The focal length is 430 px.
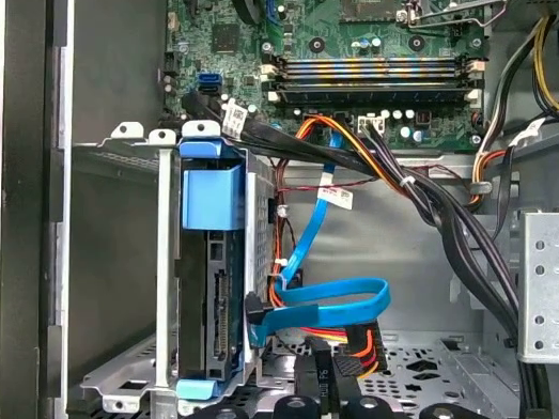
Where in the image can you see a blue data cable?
(322, 303)

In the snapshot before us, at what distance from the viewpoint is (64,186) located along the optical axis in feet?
0.612

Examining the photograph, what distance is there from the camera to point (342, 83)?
0.316m

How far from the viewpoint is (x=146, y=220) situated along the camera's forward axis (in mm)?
320

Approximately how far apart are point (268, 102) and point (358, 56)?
0.076m

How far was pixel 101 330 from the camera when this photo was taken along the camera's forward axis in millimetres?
241

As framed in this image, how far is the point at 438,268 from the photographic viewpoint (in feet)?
1.068

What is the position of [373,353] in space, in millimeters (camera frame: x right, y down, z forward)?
(41, 62, 181)

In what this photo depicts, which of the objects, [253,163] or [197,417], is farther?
[253,163]

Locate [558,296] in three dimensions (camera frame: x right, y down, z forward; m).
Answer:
(0.112, 0.035, 0.163)

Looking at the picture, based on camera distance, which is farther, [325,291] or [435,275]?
[435,275]

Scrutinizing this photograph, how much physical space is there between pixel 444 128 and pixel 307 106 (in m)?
0.103

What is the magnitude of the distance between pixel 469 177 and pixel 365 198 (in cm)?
8.0

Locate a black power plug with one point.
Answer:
(362,355)

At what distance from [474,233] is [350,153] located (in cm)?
9.1

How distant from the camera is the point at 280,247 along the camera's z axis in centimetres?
26.7

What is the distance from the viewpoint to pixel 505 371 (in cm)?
26.4

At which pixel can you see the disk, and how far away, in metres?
(215, 282), 0.192 metres

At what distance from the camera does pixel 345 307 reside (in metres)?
0.191

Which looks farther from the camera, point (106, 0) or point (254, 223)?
point (106, 0)
